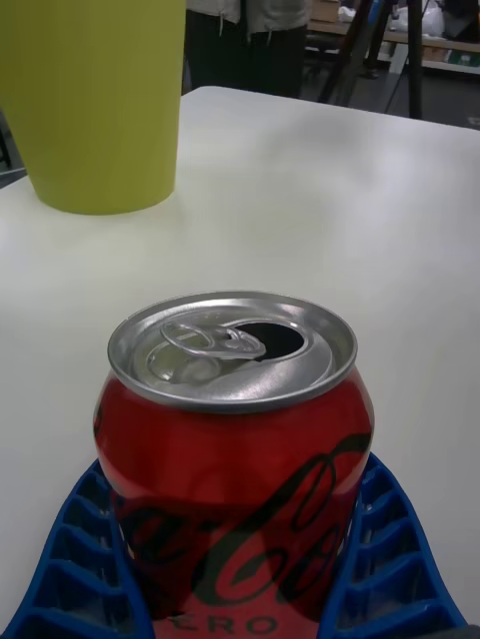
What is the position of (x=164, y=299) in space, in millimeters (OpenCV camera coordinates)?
(-59, -18, 312)

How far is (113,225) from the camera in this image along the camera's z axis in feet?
1.291

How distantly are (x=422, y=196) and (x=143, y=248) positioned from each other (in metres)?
0.366

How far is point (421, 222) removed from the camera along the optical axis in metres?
0.449

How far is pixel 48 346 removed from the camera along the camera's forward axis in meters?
0.266

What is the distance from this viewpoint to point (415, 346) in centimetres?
29.3

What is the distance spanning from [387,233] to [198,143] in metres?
0.328

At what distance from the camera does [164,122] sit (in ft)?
1.259

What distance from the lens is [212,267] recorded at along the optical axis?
13.78 inches

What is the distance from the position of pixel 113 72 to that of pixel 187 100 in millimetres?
518

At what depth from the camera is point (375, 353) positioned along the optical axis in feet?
0.932

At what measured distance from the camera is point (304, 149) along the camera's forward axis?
0.606m

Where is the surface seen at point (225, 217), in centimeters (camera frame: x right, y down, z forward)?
(-1.4, -11.2, 42.3)

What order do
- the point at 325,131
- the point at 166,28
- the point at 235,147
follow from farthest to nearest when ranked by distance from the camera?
the point at 325,131
the point at 235,147
the point at 166,28

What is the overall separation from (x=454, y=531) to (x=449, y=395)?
0.092 metres

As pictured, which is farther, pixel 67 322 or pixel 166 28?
pixel 166 28

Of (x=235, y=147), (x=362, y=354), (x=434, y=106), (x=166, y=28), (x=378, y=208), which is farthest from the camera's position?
(x=434, y=106)

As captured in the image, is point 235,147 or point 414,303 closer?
point 414,303

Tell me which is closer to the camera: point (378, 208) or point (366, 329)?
point (366, 329)

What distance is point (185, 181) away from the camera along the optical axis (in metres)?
0.484

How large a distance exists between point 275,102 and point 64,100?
0.608m

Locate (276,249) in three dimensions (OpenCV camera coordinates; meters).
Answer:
(0.037, -0.070, 0.381)

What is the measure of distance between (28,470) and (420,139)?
2.517 ft
